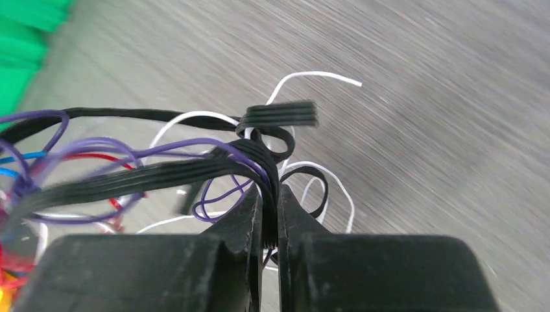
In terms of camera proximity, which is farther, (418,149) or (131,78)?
(131,78)

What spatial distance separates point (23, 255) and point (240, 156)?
0.427m

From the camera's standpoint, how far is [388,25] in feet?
0.719

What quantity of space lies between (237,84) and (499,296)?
0.873 ft

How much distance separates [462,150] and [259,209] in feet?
0.578

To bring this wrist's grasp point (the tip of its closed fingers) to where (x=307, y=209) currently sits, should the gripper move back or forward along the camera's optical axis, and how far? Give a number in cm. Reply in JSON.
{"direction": "forward", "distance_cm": 9.4}

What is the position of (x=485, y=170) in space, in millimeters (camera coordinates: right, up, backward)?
(151, -10, -200)

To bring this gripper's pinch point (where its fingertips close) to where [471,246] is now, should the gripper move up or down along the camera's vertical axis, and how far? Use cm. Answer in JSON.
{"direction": "down", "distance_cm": 4.9}

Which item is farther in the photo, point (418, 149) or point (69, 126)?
point (69, 126)

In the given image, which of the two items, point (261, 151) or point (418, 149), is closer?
point (261, 151)

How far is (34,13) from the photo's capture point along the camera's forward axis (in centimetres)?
29.5

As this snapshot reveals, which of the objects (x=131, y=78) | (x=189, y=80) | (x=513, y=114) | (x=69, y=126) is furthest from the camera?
(x=69, y=126)

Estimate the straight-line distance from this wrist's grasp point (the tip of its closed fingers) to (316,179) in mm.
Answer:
98

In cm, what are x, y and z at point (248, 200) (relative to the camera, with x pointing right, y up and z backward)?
(-1.1, -1.8, -11.4)

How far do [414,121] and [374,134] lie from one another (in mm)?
30

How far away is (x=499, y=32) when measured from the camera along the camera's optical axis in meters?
0.196

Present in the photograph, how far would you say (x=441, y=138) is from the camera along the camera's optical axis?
20.9 cm

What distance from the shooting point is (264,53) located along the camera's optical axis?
25.4cm

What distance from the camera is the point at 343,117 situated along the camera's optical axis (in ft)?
0.761

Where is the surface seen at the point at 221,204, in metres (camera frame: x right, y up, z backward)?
(-0.053, -0.045, -0.267)

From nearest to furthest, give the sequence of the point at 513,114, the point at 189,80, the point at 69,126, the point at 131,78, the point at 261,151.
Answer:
the point at 261,151, the point at 513,114, the point at 189,80, the point at 131,78, the point at 69,126

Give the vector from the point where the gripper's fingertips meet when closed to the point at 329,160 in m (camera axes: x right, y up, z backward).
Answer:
(0.047, 0.014, -0.087)

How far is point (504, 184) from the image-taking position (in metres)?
0.197

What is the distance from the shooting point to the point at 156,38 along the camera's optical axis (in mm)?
293

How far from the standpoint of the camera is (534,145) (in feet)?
0.625

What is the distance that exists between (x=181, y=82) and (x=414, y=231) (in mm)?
252

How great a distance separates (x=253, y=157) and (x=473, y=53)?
18.9 cm
